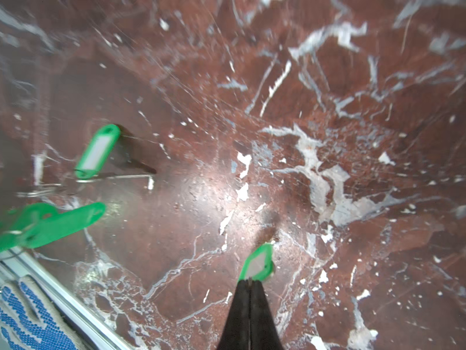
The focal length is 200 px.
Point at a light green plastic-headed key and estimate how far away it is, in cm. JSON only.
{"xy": [95, 155], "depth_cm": 15.3}
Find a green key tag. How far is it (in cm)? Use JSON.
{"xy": [257, 267], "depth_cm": 14.7}
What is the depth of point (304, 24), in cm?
11.8
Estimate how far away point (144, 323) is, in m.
0.207
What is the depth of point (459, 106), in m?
0.106
